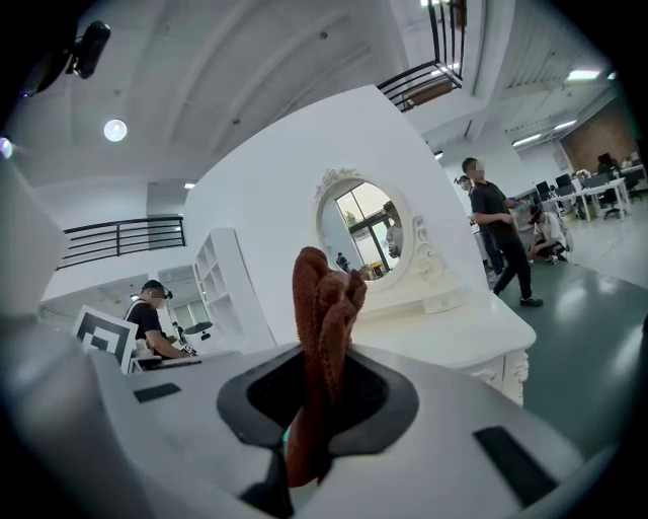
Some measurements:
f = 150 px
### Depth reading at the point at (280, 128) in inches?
38.0in.

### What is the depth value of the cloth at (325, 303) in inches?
3.8in.

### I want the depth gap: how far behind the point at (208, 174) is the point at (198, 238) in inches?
13.7in.

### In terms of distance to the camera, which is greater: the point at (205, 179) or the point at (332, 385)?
The point at (205, 179).

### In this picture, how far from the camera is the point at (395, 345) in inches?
19.5in.

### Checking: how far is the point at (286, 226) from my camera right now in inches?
41.1in.

